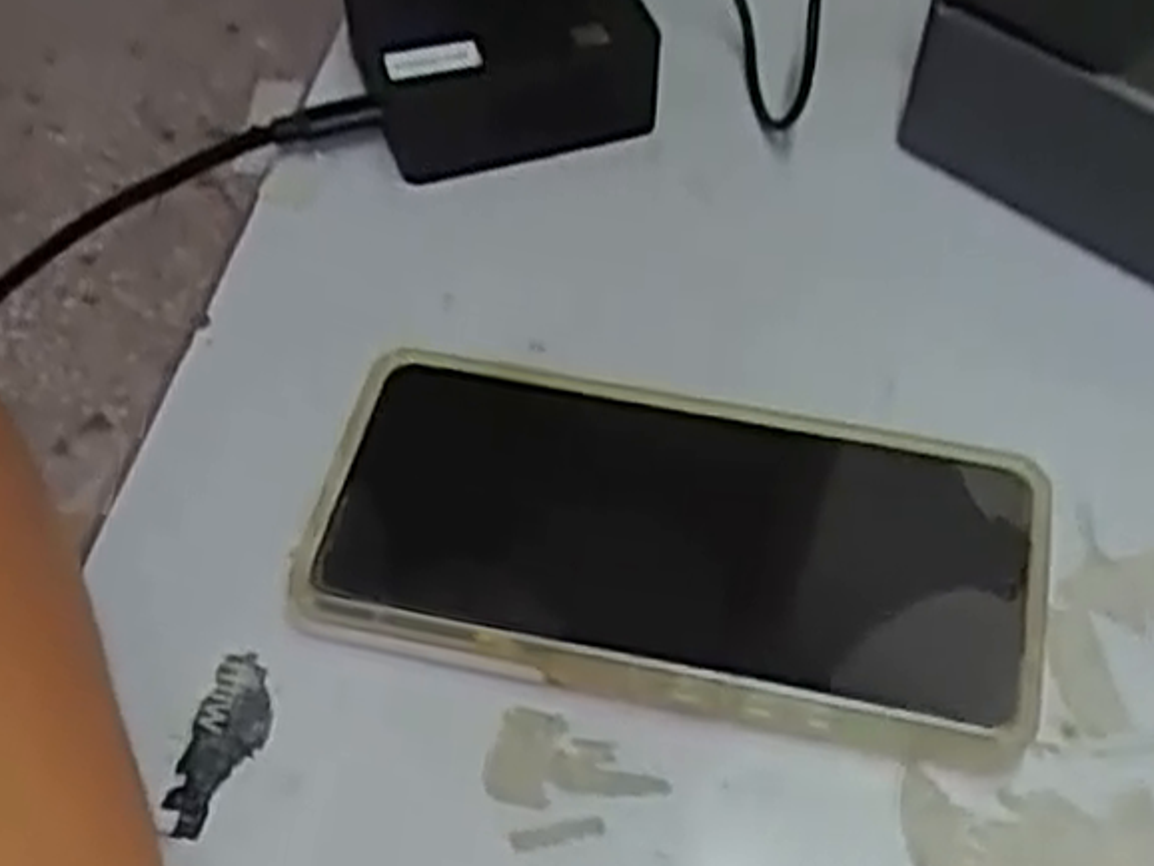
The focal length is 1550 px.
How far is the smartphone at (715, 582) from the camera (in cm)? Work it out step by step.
Edge pixels: (324, 490), (1044, 625)
True size across the line of sight ~ 17.2 cm
Size in the image = sqrt((1044 - 324)**2 + (625 - 490)**2) = 733 px
Depth = focal length * true size / size in the image = 1550 * 17.2 / 733 = 36.4 cm
